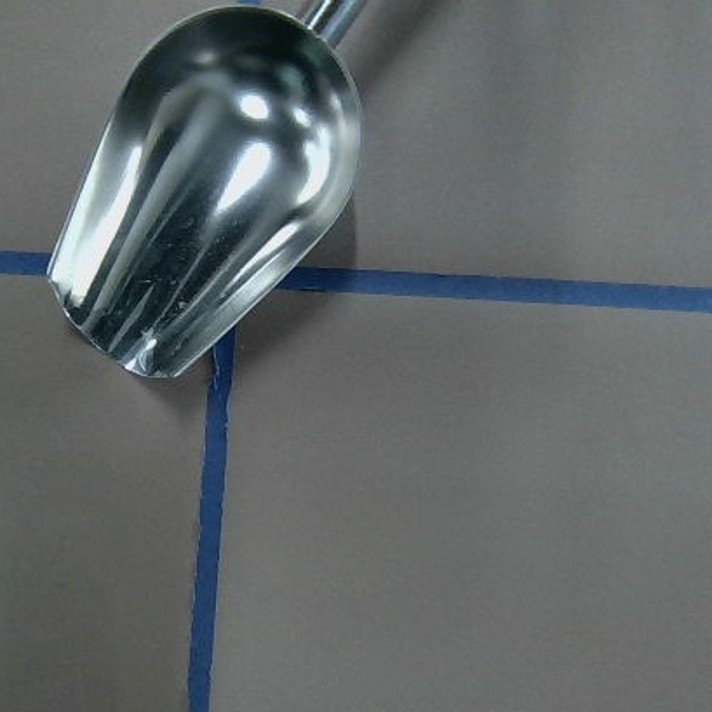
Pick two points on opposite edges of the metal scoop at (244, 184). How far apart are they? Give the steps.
Actual size: about 9.7 cm
Endpoints: (107, 124), (332, 223)
Size in pixels = sqrt((332 - 107)^2 + (223 - 124)^2) = 246 px
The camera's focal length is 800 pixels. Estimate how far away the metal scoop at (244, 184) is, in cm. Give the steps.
Depth = focal length * actual size / size in pixels = 800 * 9.7 / 246 = 31.5 cm
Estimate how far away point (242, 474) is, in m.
0.34
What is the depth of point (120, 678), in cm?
34.6
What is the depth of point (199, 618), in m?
0.34
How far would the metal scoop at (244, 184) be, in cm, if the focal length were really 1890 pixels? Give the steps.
Depth = focal length * actual size / size in pixels = 1890 * 9.7 / 246 = 74.5 cm
